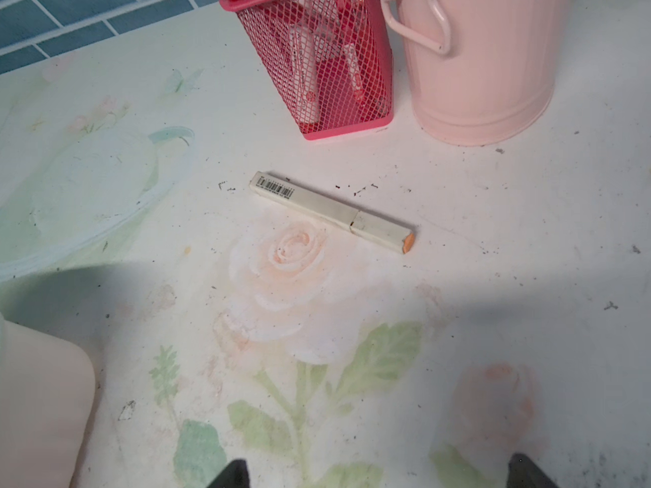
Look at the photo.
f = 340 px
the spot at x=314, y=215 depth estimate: 9.4 inches.
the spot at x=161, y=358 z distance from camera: 9.4 inches.
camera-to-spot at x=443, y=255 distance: 7.6 inches.
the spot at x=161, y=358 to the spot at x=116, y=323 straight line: 2.2 inches.
